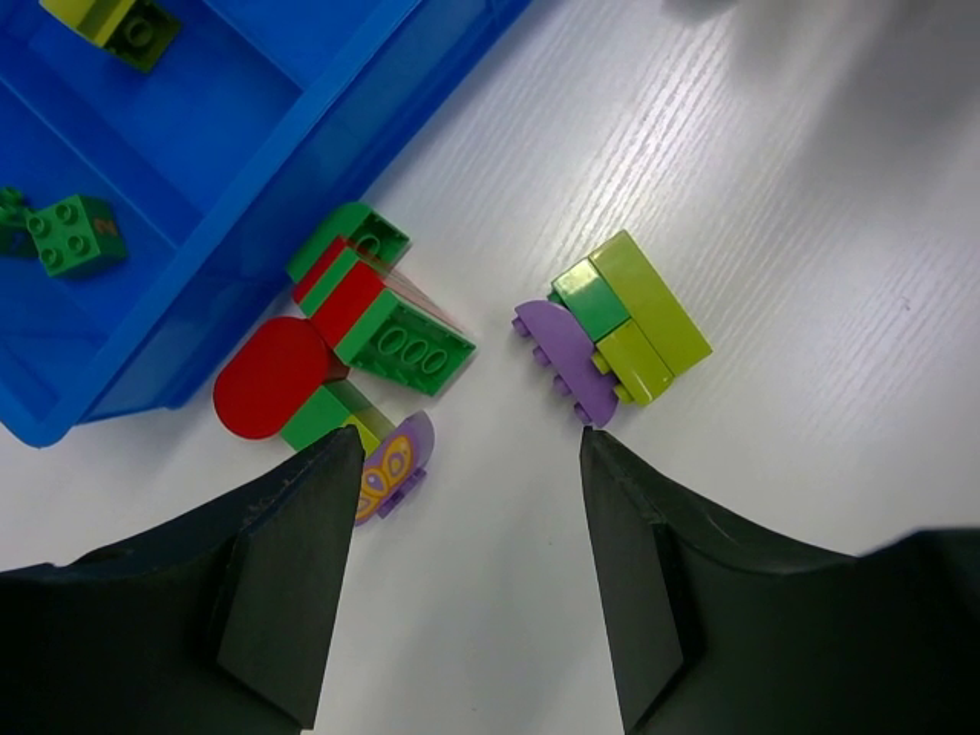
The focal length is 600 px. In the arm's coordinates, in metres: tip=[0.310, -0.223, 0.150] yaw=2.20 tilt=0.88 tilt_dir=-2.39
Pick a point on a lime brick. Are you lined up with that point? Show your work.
Lime brick: pixel (395, 343)
Where the gripper would land if lowered vertically: (524, 407)
Error right in the image ≈ -0.045 m
Error up in the image ≈ 0.029 m
Image right, in the arm's axes = (cos(yaw), sin(yaw)) = (cos(2.20), sin(2.20)) = (-0.589, 0.808)
Image up, in the arm's axes = (-sin(yaw), cos(yaw)) = (-0.808, -0.589)
Move = error right × image right + error up × image up = -0.045 × (-0.589, 0.808) + 0.029 × (-0.808, -0.589) = (0.003, -0.053) m
Target = tip + move = (0.310, -0.223) + (0.003, -0.053) = (0.313, -0.276) m
Distance to move = √(0.003² + (-0.053)²) = 0.053 m
Lined up (within 0.02 m)? 0.053 ≥ 0.02, so no
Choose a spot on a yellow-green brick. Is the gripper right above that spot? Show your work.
Yellow-green brick: pixel (628, 356)
Where the gripper would land if lowered vertically: (524, 407)
Error right in the image ≈ 0.046 m
Error up in the image ≈ 0.024 m
Image right, in the arm's axes = (cos(yaw), sin(yaw)) = (cos(2.20), sin(2.20)) = (-0.589, 0.808)
Image up, in the arm's axes = (-sin(yaw), cos(yaw)) = (-0.808, -0.589)
Move = error right × image right + error up × image up = 0.046 × (-0.589, 0.808) + 0.024 × (-0.808, -0.589) = (-0.046, 0.023) m
Target = tip + move = (0.310, -0.223) + (-0.046, 0.023) = (0.264, -0.200) m
Distance to move = √((-0.046)² + 0.023²) = 0.051 m
Lined up (within 0.02 m)? 0.051 ≥ 0.02, so no
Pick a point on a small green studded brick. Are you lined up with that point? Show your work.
Small green studded brick: pixel (77, 233)
Where the gripper would land if lowered vertically: (524, 407)
Error right in the image ≈ -0.214 m
Error up in the image ≈ 0.085 m
Image right, in the arm's axes = (cos(yaw), sin(yaw)) = (cos(2.20), sin(2.20)) = (-0.589, 0.808)
Image up, in the arm's axes = (-sin(yaw), cos(yaw)) = (-0.808, -0.589)
Move = error right × image right + error up × image up = -0.214 × (-0.589, 0.808) + 0.085 × (-0.808, -0.589) = (0.057, -0.223) m
Target = tip + move = (0.310, -0.223) + (0.057, -0.223) = (0.367, -0.446) m
Distance to move = √(0.057² + (-0.223)²) = 0.230 m
Lined up (within 0.02 m)? 0.230 ≥ 0.02, so no
